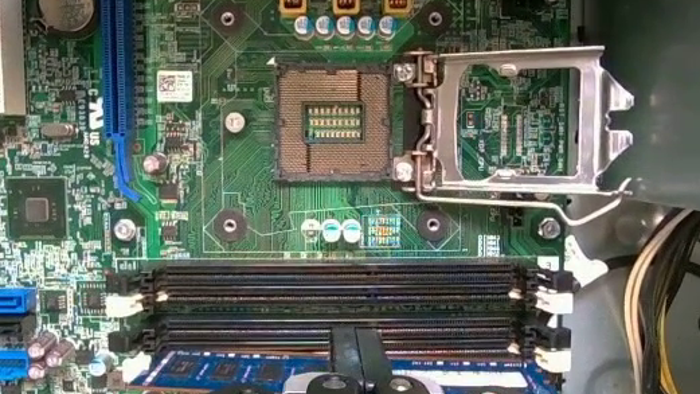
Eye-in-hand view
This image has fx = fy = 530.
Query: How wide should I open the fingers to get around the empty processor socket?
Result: 41mm.
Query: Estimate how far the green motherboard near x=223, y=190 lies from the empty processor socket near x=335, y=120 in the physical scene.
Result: 49mm.
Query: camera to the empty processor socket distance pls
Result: 194mm.
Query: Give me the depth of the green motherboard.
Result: 197mm.
